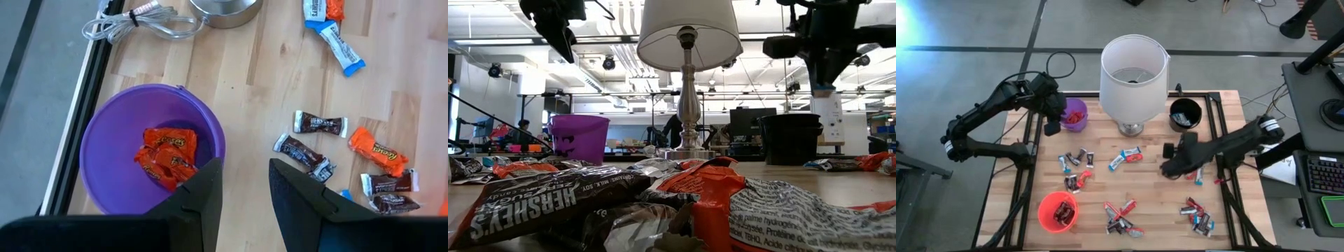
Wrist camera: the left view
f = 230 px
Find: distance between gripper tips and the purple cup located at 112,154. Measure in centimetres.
22.2 cm.
